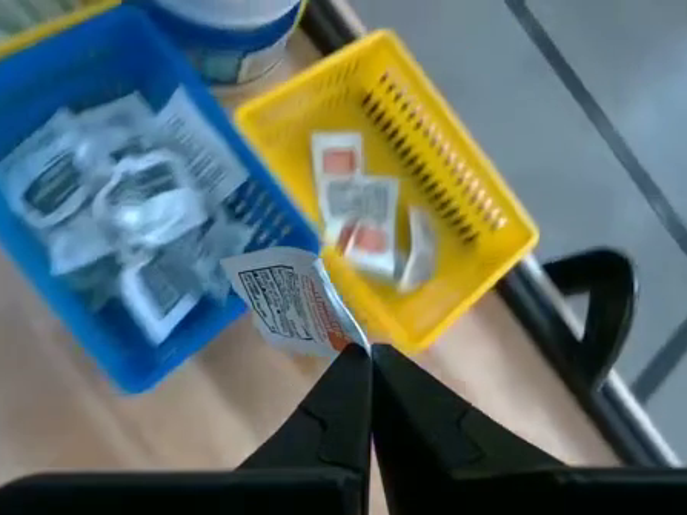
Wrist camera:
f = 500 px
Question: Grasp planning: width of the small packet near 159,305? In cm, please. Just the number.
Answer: 2.4

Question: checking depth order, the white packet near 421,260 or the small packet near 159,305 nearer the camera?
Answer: small packet

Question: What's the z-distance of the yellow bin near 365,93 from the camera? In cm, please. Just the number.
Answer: 31.6

